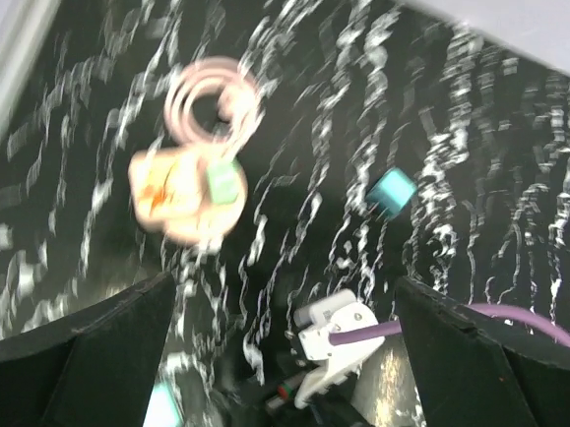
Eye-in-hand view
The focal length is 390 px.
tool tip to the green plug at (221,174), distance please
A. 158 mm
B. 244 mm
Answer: B
